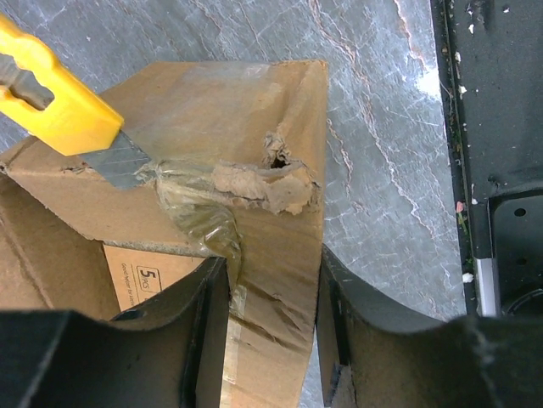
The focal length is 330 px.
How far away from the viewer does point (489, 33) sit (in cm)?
17.5

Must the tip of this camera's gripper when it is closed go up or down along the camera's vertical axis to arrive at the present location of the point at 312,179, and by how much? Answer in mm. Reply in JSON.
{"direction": "up", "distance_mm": 26}

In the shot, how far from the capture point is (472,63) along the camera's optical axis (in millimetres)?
183

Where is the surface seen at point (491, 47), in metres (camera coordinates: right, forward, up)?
(0.116, 0.177, 0.085)

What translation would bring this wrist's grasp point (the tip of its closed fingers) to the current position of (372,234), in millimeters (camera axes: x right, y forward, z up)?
(76, 108, -4)

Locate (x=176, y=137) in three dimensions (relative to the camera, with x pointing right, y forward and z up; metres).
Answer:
(-0.039, 0.128, 0.026)

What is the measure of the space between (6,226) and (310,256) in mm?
124

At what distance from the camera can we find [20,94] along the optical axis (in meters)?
0.091

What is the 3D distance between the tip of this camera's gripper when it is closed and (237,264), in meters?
0.027

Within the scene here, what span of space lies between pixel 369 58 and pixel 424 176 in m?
0.086

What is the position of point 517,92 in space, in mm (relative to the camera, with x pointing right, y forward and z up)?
(135, 184, 63)

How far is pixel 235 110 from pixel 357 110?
0.099 meters

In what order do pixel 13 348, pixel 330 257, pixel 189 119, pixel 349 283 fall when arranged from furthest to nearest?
1. pixel 189 119
2. pixel 330 257
3. pixel 349 283
4. pixel 13 348

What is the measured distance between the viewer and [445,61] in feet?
0.613

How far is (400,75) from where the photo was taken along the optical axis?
0.644 feet

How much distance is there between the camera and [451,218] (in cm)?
23.4

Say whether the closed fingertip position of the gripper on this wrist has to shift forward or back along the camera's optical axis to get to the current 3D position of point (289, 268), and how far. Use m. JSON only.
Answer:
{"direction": "back", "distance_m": 0.028}

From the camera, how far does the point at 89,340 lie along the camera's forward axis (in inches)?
1.53

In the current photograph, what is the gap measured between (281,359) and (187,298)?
77 millimetres

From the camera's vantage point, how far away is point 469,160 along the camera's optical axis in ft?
0.690

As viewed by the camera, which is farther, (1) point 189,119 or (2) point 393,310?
(1) point 189,119

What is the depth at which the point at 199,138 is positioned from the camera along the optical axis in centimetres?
12.5

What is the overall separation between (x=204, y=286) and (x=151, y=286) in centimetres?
9.1

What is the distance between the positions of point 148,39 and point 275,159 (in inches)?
6.92

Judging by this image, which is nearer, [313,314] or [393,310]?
[393,310]

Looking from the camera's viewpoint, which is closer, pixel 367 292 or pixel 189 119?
pixel 367 292

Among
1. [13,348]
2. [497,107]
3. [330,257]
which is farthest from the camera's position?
[497,107]
